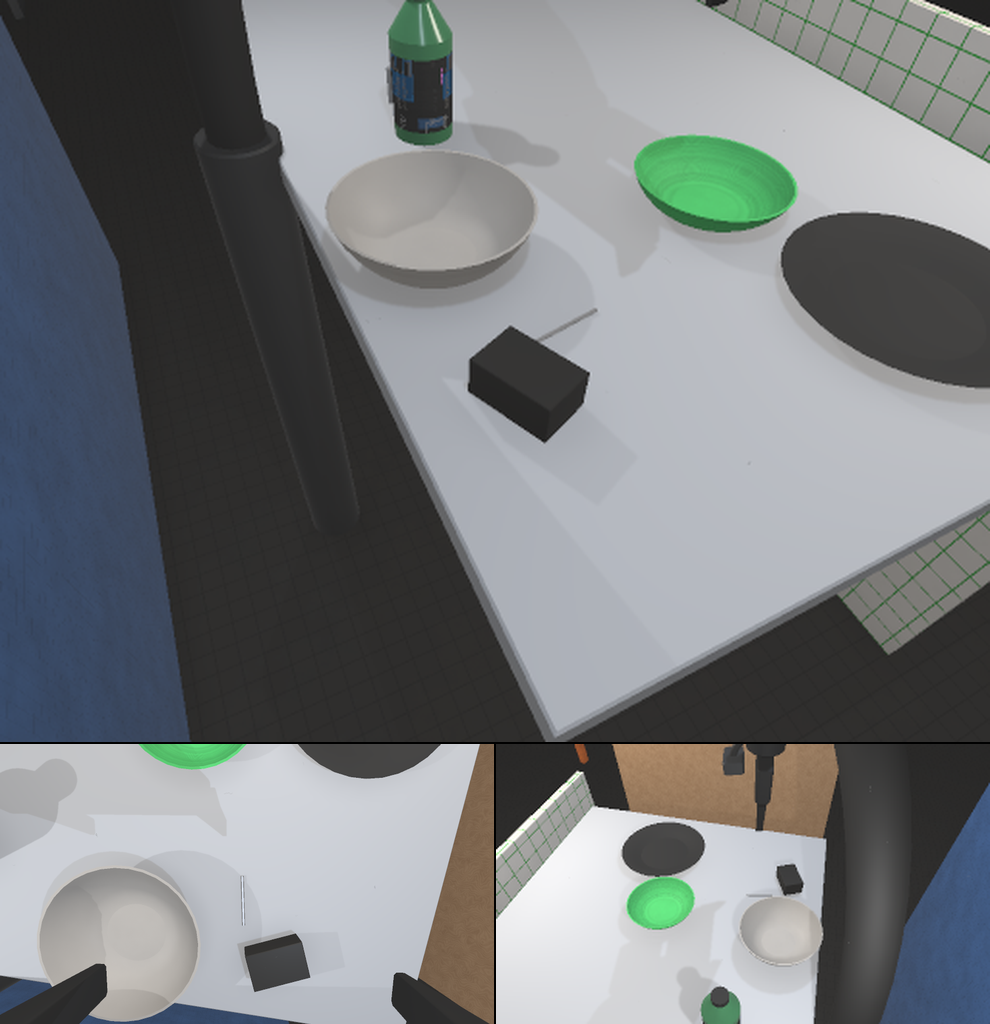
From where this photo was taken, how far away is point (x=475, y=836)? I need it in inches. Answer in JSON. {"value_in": 24}
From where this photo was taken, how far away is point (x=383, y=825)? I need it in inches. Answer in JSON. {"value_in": 14}
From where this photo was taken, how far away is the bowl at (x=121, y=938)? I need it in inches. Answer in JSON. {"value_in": 14}
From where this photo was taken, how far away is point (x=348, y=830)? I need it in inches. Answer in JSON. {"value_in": 14}
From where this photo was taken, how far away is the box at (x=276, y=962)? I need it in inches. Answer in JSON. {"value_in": 13}
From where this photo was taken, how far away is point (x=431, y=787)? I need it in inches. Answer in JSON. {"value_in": 14}
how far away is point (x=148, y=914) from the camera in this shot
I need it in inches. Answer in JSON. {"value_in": 14}
